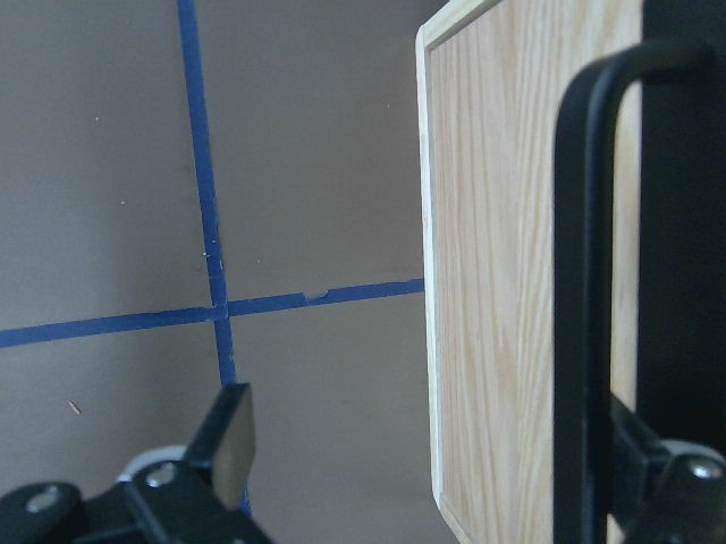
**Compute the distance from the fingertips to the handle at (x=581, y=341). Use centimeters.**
5.6 centimetres

